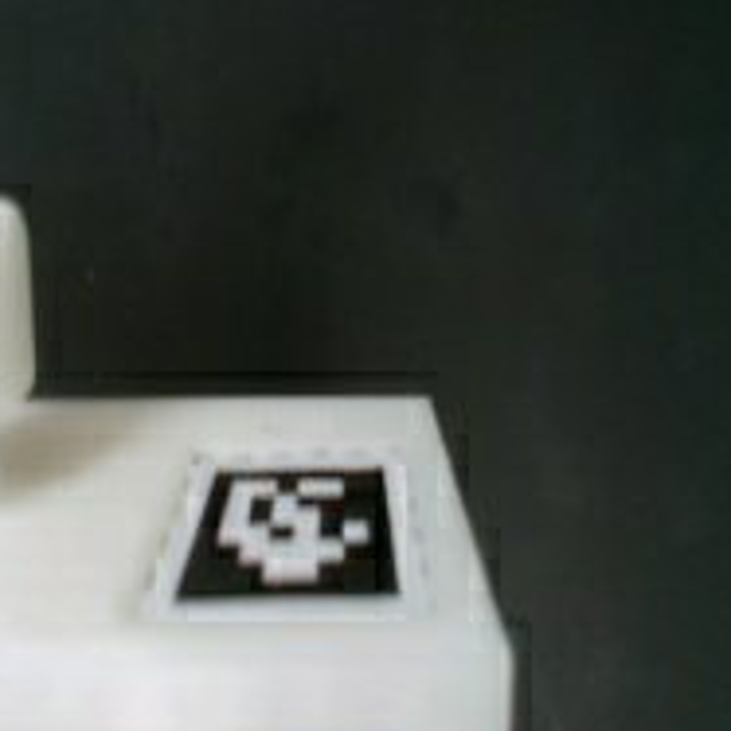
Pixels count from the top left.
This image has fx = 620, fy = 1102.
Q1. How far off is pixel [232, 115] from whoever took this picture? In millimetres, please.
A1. approx. 127 mm

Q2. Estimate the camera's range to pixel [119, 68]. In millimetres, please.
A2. approx. 124 mm

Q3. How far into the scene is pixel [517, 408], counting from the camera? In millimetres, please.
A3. approx. 139 mm

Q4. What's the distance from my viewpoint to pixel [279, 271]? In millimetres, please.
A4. approx. 132 mm

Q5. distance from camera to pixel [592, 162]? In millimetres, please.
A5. approx. 130 mm

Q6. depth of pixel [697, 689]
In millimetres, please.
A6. approx. 152 mm

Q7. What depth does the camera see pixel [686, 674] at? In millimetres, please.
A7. approx. 152 mm

